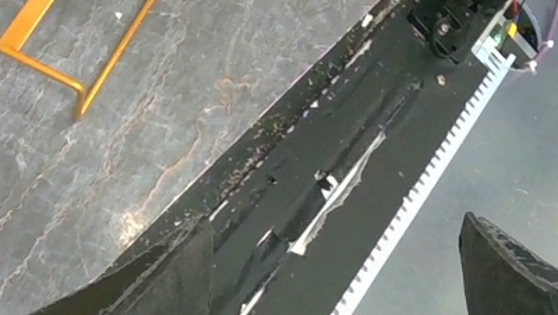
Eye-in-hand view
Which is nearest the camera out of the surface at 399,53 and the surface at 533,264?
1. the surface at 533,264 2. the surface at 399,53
1. the surface at 533,264
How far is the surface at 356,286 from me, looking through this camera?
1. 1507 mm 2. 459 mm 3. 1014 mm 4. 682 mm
2. 459 mm
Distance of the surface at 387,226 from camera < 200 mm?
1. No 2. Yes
1. No
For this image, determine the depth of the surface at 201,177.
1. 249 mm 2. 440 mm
2. 440 mm
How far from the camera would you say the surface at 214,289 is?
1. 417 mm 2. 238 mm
1. 417 mm
